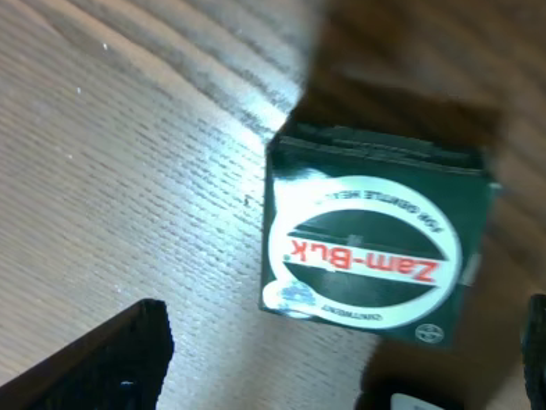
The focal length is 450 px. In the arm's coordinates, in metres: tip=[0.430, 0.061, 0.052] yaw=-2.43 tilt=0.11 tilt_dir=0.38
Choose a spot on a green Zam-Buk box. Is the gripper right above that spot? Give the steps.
Green Zam-Buk box: at (371, 243)
Going straight down, the gripper lands at: (344, 229)
Gap right in the image ≈ 0.008 m
Gap up in the image ≈ -0.004 m
Image right, in the arm's axes = (cos(yaw), sin(yaw)) = (cos(-2.43), sin(-2.43)) = (-0.757, -0.653)
Image up, in the arm's axes = (-sin(yaw), cos(yaw)) = (0.653, -0.757)
Move = gap right × image right + gap up × image up = 0.008 × (-0.757, -0.653) + (-0.004) × (0.653, -0.757) = (-0.009, -0.002) m
Goal = tip + move = (0.430, 0.061) + (-0.009, -0.002) = (0.421, 0.059) m
Distance to move = √((-0.009)² + (-0.002)²) = 0.009 m
Lined up (within 0.02 m)? 0.009 < 0.02, so yes
